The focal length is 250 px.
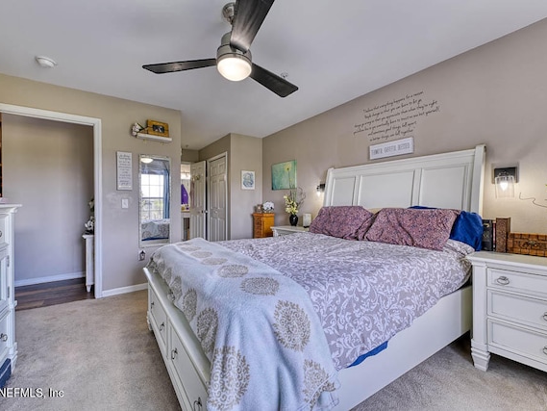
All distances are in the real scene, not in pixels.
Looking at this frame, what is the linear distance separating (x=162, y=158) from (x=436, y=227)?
10.9 ft

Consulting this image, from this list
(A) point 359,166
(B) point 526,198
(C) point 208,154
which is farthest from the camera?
(C) point 208,154

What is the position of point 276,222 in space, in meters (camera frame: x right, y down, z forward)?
(0.05, 0.33, 4.74)

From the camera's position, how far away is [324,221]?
303 centimetres

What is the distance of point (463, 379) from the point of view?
1684 millimetres

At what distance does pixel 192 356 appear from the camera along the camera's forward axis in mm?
1082

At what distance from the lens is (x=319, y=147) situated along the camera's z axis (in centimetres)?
390

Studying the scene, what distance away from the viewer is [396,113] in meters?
2.91

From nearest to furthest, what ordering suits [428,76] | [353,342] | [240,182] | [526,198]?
[353,342]
[526,198]
[428,76]
[240,182]

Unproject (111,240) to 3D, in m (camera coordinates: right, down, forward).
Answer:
(-2.08, 0.44, 3.14)

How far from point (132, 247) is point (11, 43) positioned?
2.33 meters

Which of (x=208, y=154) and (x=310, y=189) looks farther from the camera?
(x=208, y=154)

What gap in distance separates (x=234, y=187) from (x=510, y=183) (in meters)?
3.85

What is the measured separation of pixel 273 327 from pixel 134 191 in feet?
10.1

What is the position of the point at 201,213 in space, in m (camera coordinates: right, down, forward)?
(-1.75, 0.19, 5.99)

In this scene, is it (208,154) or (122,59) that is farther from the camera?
(208,154)

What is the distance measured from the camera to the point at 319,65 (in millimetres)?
2543

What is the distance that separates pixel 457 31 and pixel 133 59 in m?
2.85

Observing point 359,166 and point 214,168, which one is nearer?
point 359,166

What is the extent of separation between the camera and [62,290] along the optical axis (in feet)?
10.8

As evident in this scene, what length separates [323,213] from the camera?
3.17 meters

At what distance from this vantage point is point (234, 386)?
0.85m

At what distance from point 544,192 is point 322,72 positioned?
2155mm
